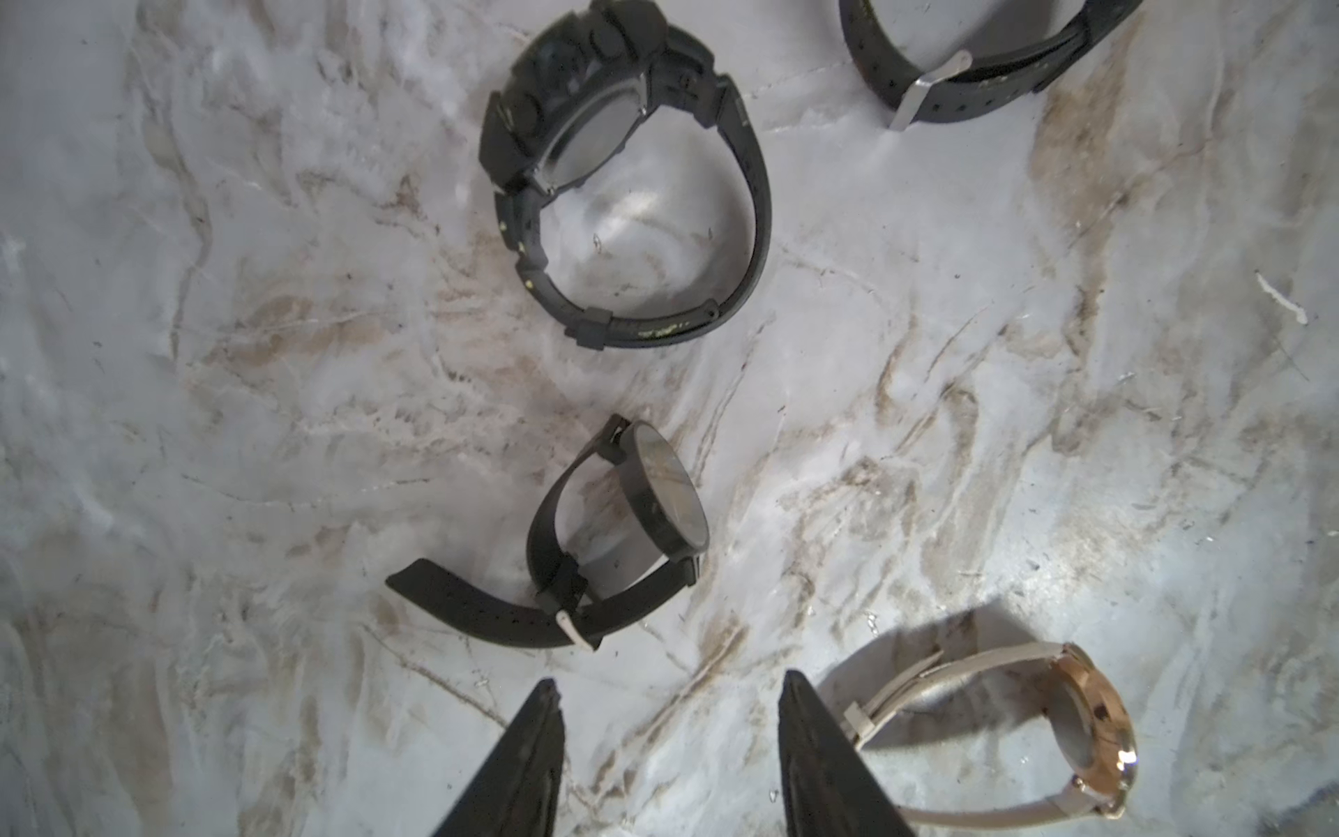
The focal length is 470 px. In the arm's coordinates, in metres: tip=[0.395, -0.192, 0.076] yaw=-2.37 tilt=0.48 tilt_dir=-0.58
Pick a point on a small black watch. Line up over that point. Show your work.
Small black watch: at (623, 529)
Where the gripper would land: (682, 597)
Error right in the picture ≈ -0.020 m
Error up in the picture ≈ 0.021 m
Picture right, in the arm's axes = (cos(yaw), sin(yaw)) = (cos(-2.37), sin(-2.37)) = (-0.717, -0.697)
Picture up, in the arm's axes = (-sin(yaw), cos(yaw)) = (0.697, -0.717)
Move = error right × picture right + error up × picture up = -0.020 × (-0.717, -0.697) + 0.021 × (0.697, -0.717) = (0.029, -0.001) m
Goal = tip + move = (0.395, -0.192) + (0.029, -0.001) = (0.424, -0.193) m
Distance to move = √(0.029² + (-0.001)²) = 0.029 m
Lined up already (within 0.02 m)? 0.029 ≥ 0.02, so no
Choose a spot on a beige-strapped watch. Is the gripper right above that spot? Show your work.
Beige-strapped watch: at (1013, 731)
Where the gripper would land: (682, 597)
Error right in the picture ≈ 0.102 m
Error up in the picture ≈ -0.035 m
Picture right, in the arm's axes = (cos(yaw), sin(yaw)) = (cos(-2.37), sin(-2.37)) = (-0.717, -0.697)
Picture up, in the arm's axes = (-sin(yaw), cos(yaw)) = (0.697, -0.717)
Move = error right × picture right + error up × picture up = 0.102 × (-0.717, -0.697) + (-0.035) × (0.697, -0.717) = (-0.098, -0.046) m
Goal = tip + move = (0.395, -0.192) + (-0.098, -0.046) = (0.297, -0.238) m
Distance to move = √((-0.098)² + (-0.046)²) = 0.108 m
Lined up (within 0.02 m)? 0.108 ≥ 0.02, so no
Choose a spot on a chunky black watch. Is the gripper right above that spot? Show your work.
Chunky black watch: at (623, 190)
Where the gripper would land: (682, 597)
Error right in the picture ≈ -0.019 m
Error up in the picture ≈ 0.127 m
Picture right, in the arm's axes = (cos(yaw), sin(yaw)) = (cos(-2.37), sin(-2.37)) = (-0.717, -0.697)
Picture up, in the arm's axes = (-sin(yaw), cos(yaw)) = (0.697, -0.717)
Move = error right × picture right + error up × picture up = -0.019 × (-0.717, -0.697) + 0.127 × (0.697, -0.717) = (0.102, -0.078) m
Goal = tip + move = (0.395, -0.192) + (0.102, -0.078) = (0.497, -0.270) m
Distance to move = √(0.102² + (-0.078)²) = 0.128 m
Lined up (within 0.02 m)? 0.128 ≥ 0.02, so no
